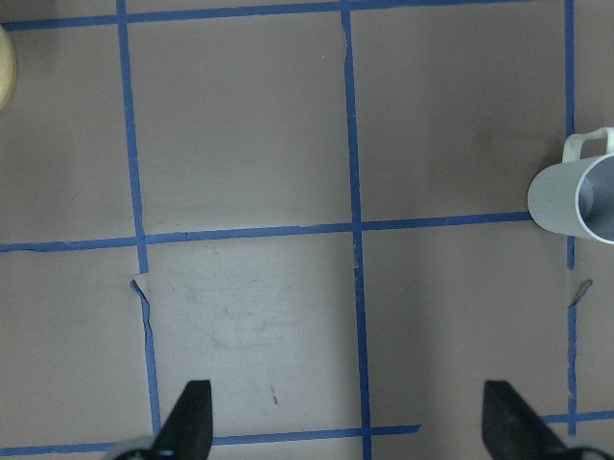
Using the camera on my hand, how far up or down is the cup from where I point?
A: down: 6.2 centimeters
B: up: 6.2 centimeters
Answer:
B: up: 6.2 centimeters
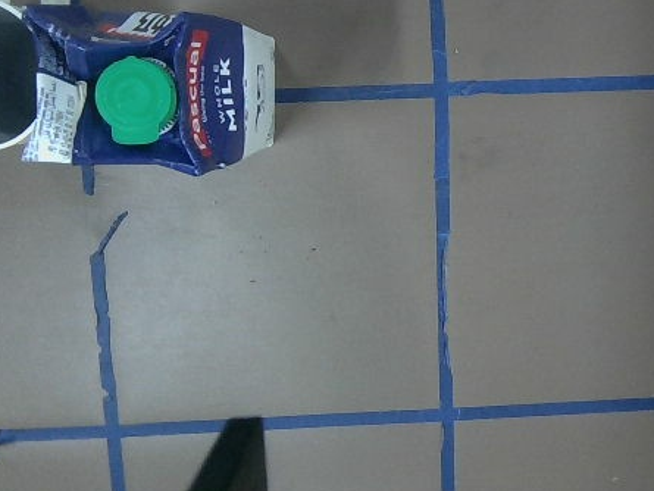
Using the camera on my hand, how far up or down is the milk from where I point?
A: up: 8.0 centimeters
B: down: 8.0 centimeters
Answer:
A: up: 8.0 centimeters
